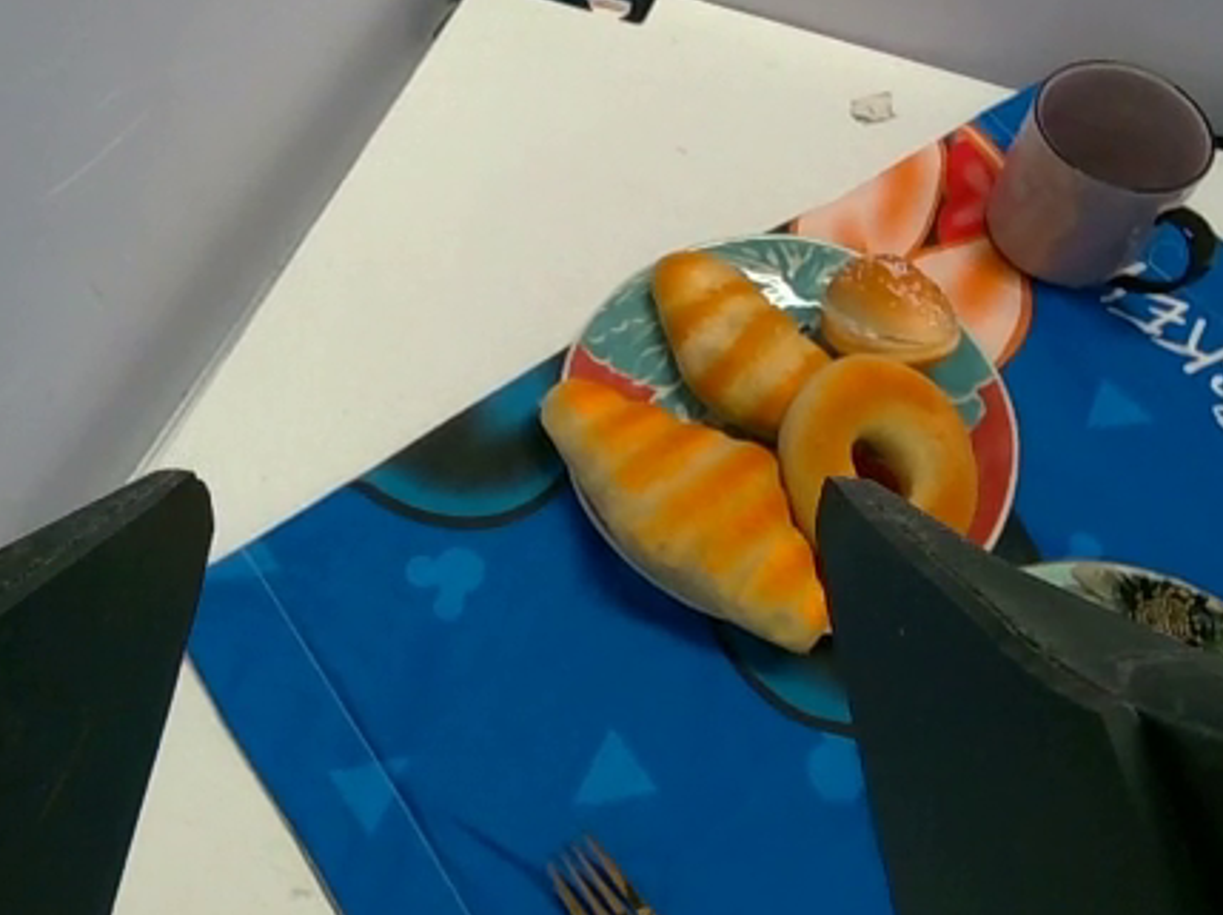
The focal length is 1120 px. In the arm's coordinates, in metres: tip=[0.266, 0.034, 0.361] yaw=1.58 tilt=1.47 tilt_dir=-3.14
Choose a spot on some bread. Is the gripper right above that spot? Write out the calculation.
Bread: at (688, 497)
Where the gripper would land: (487, 903)
Error right in the image ~ 0.076 m
Error up in the image ~ 0.144 m
Image right, in the arm's axes = (cos(yaw), sin(yaw)) = (cos(1.58), sin(1.58)) = (-0.009, 1.000)
Image up, in the arm's axes = (-sin(yaw), cos(yaw)) = (-1.000, -0.009)
Move = error right * image right + error up * image up = 0.076 * (-0.009, 1.000) + 0.144 * (-1.000, -0.009) = (-0.145, 0.075) m
Goal = tip + move = (0.266, 0.034) + (-0.145, 0.075) = (0.121, 0.109) m
Length of the move = sqrt((-0.145)**2 + 0.075**2) = 0.163 m
Lined up (within 0.02 m)? 0.163 >= 0.02, so no
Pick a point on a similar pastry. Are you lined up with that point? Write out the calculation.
Similar pastry: at (876, 403)
Where the gripper would land: (487, 903)
Error right in the image ~ 0.159 m
Error up in the image ~ 0.188 m
Image right, in the arm's axes = (cos(yaw), sin(yaw)) = (cos(1.58), sin(1.58)) = (-0.009, 1.000)
Image up, in the arm's axes = (-sin(yaw), cos(yaw)) = (-1.000, -0.009)
Move = error right * image right + error up * image up = 0.159 * (-0.009, 1.000) + 0.188 * (-1.000, -0.009) = (-0.189, 0.157) m
Goal = tip + move = (0.266, 0.034) + (-0.189, 0.157) = (0.077, 0.191) m
Length of the move = sqrt((-0.189)**2 + 0.157**2) = 0.246 m
Lined up (within 0.02 m)? 0.246 >= 0.02, so no
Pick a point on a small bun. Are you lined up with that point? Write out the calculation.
Small bun: at (890, 312)
Where the gripper would land: (487, 903)
Error right in the image ~ 0.173 m
Error up in the image ~ 0.237 m
Image right, in the arm's axes = (cos(yaw), sin(yaw)) = (cos(1.58), sin(1.58)) = (-0.009, 1.000)
Image up, in the arm's axes = (-sin(yaw), cos(yaw)) = (-1.000, -0.009)
Move = error right * image right + error up * image up = 0.173 * (-0.009, 1.000) + 0.237 * (-1.000, -0.009) = (-0.239, 0.171) m
Goal = tip + move = (0.266, 0.034) + (-0.239, 0.171) = (0.027, 0.205) m
Length of the move = sqrt((-0.239)**2 + 0.171**2) = 0.294 m
Lined up (within 0.02 m)? 0.294 >= 0.02, so no
